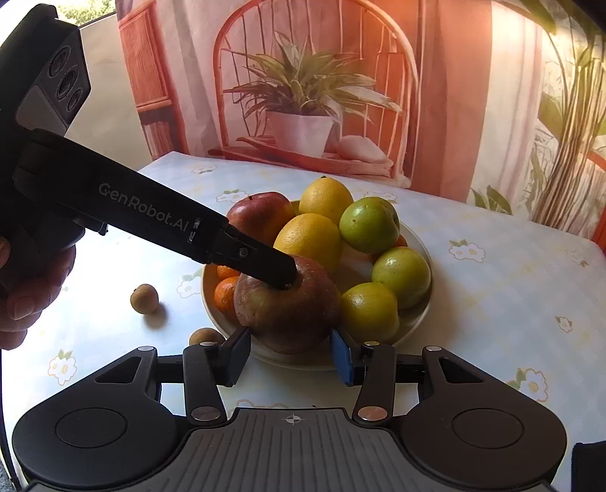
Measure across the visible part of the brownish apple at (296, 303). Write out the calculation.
True size ≈ 5.1 cm
Opposite edges: (241, 325), (337, 288)
Size in the image = √((337 − 241)² + (325 − 288)²) = 103 px
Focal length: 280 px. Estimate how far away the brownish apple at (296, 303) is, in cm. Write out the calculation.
Distance from the camera = focal length × true size / size in the image = 280 × 5.1 / 103 = 13.9 cm
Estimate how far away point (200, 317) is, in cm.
23.4
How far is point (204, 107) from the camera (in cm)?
55.5
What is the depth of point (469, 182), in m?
0.405
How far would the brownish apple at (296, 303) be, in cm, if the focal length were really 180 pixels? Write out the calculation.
Distance from the camera = focal length × true size / size in the image = 180 × 5.1 / 103 = 8.9 cm
